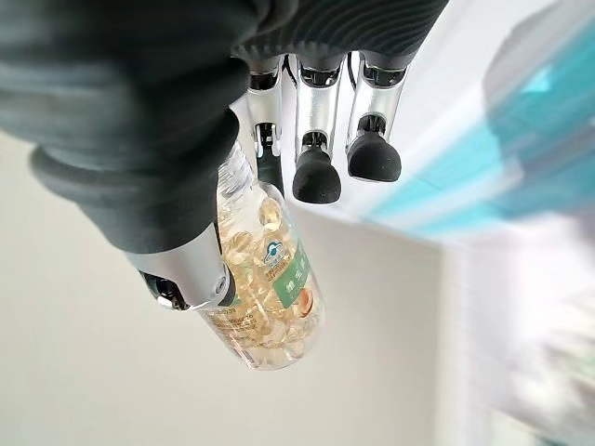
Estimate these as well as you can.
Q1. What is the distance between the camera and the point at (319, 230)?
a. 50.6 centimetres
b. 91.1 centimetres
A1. a

